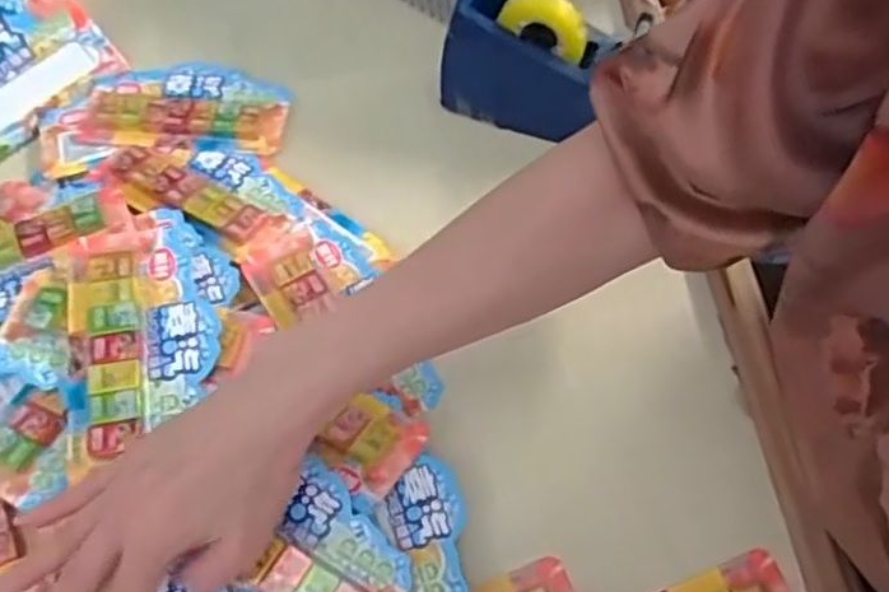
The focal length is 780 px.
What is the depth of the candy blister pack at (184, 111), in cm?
55.8
